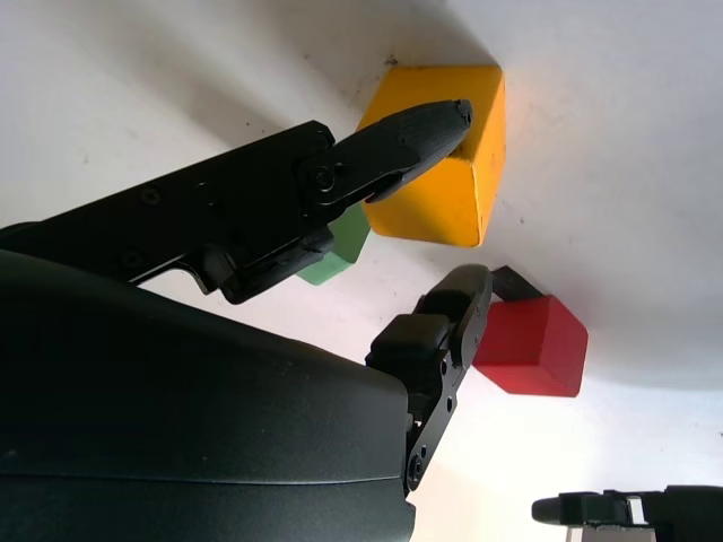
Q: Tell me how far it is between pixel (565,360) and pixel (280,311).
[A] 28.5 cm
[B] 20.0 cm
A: A
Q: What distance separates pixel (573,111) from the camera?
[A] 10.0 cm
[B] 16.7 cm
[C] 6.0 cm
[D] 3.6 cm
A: B
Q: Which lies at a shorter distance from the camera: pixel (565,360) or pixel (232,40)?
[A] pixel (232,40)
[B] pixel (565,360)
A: A
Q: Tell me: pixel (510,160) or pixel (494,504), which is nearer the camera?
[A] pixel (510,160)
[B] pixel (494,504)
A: A
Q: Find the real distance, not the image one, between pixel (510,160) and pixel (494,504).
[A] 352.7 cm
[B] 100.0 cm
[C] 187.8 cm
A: B
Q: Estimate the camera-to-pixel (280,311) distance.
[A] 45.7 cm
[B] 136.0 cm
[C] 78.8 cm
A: A
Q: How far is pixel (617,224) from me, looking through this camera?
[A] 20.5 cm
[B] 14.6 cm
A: A
